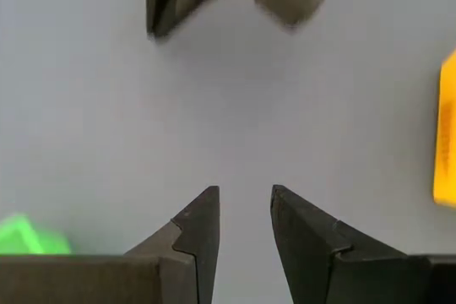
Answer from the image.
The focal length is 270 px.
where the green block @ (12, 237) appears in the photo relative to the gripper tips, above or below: Below.
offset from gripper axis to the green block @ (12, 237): Left by 14.7 cm, down by 5.7 cm.
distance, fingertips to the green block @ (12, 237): 16.6 cm.
